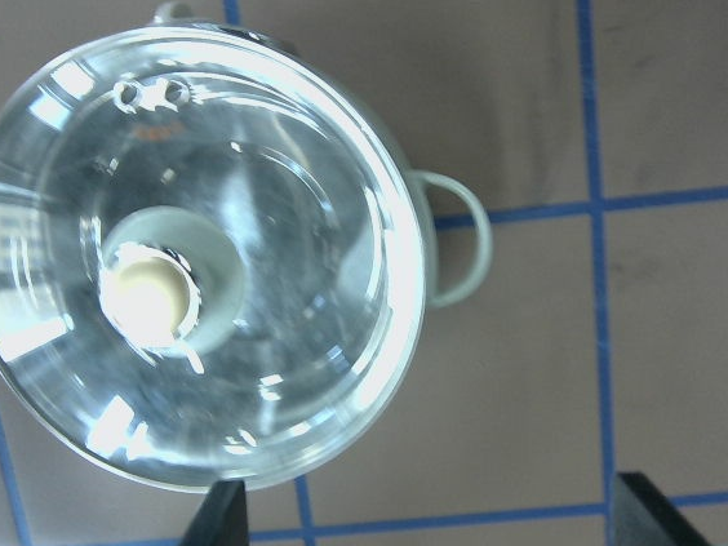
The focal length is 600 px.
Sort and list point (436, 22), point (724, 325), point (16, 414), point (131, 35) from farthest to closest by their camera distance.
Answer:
point (16, 414)
point (724, 325)
point (436, 22)
point (131, 35)

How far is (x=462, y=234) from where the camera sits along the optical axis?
0.448m

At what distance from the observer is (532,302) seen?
0.457 m

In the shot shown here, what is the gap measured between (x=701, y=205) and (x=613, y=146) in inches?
3.17

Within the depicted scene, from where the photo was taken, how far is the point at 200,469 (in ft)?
1.152

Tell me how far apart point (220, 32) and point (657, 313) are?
1.208 feet

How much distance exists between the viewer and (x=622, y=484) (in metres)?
0.137

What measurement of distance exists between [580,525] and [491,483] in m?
0.085

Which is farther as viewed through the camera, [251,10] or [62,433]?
[251,10]

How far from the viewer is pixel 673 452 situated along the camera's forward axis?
0.476 m

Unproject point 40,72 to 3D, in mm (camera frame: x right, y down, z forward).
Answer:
(-170, -105, 317)

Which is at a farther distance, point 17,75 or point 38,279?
point 17,75

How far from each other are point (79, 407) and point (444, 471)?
11.19 inches

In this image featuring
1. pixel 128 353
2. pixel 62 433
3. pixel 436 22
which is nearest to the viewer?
pixel 62 433

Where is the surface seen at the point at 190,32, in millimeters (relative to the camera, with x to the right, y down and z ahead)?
(-86, -120, 298)

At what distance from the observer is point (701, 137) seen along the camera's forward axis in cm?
42.3

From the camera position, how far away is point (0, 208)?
1.112ft

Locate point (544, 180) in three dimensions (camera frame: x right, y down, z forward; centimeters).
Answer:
(13.3, -6.9, 43.6)

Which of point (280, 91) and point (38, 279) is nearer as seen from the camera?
point (280, 91)

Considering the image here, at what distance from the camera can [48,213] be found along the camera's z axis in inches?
14.26

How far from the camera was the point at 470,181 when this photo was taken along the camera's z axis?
1.441 ft

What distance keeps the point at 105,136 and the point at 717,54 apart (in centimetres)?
41.6

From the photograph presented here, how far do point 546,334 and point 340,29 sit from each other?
0.276 m
